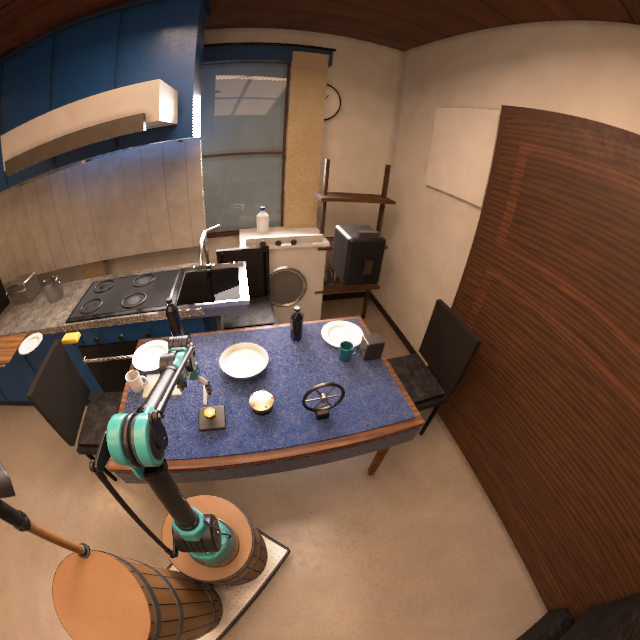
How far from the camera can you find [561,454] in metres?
0.98

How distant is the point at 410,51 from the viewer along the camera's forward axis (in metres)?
1.75

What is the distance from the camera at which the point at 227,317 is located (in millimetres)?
2197

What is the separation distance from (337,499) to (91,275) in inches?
121.37

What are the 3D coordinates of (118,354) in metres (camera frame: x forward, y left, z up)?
(1.650, 1.438, -0.246)

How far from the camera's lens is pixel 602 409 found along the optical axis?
0.78 metres

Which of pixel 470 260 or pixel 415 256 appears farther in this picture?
pixel 415 256

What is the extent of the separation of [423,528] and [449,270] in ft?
6.24

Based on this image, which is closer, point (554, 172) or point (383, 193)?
point (554, 172)

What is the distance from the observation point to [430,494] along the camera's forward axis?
158.9 centimetres

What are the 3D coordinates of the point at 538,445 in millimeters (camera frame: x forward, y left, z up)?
(1141, -1227, -705)

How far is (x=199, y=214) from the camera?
2228 mm

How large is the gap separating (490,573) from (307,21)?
427.4 cm

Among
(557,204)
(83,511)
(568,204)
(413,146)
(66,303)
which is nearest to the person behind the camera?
(568,204)

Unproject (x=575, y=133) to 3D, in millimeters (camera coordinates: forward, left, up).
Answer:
(714, -1191, 870)

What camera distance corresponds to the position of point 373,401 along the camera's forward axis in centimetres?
133.1

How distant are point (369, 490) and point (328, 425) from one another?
0.84m

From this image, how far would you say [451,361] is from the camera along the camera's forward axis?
1.66 meters

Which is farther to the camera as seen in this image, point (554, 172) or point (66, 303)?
point (66, 303)

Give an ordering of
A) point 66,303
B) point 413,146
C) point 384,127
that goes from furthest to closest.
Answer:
point 384,127, point 413,146, point 66,303

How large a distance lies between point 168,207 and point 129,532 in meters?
2.54

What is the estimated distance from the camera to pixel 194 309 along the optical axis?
1.62 m

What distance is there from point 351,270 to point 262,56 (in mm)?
2025
